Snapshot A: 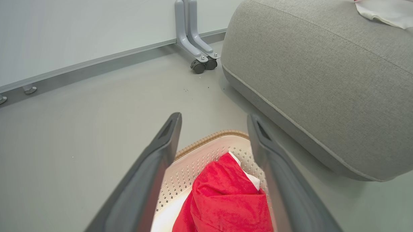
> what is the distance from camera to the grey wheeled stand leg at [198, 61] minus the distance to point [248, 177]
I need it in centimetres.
32.9 centimeters
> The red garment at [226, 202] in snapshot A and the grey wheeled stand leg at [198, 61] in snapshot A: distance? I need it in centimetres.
53.8 centimeters
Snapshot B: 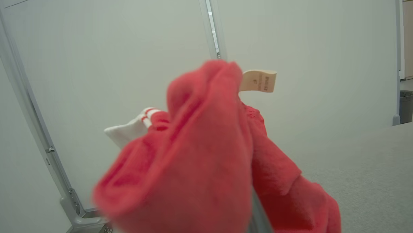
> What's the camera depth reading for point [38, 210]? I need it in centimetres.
70.7 centimeters
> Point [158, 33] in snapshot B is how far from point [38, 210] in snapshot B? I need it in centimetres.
98.4 centimeters
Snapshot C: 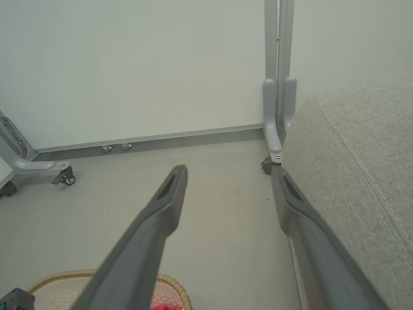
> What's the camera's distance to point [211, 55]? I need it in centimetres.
62.2 centimeters
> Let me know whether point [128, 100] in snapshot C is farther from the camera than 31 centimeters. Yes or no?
yes
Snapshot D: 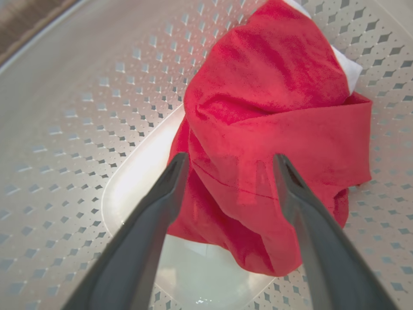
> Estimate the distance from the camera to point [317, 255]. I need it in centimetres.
6.0 centimeters
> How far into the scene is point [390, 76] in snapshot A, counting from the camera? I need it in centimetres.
25.3 centimeters
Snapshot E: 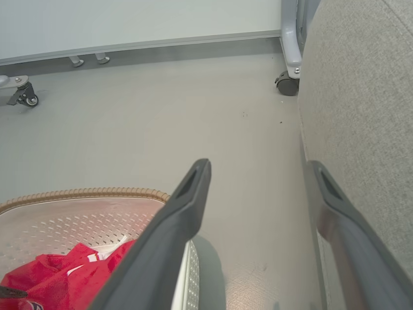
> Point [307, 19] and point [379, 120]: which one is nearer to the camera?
point [379, 120]
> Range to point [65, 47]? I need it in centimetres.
75.3 centimeters
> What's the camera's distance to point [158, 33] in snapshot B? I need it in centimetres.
82.8 centimeters
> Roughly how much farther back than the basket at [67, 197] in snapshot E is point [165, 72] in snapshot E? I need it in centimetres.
39.4 centimeters
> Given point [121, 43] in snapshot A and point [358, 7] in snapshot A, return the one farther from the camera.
point [121, 43] in snapshot A
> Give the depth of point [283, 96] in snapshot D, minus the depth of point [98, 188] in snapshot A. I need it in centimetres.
-23.5 centimeters
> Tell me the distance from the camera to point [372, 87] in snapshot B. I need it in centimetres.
90.1 centimeters
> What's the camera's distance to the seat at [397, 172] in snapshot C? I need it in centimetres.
16.6 centimeters
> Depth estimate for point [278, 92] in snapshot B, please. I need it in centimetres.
89.4 centimeters
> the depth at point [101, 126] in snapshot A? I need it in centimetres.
49.5 centimeters
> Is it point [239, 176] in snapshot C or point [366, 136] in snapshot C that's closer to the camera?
point [366, 136] in snapshot C
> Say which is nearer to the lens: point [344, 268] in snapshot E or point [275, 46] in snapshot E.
point [344, 268] in snapshot E
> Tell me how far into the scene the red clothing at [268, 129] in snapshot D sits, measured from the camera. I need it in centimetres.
15.3 centimeters
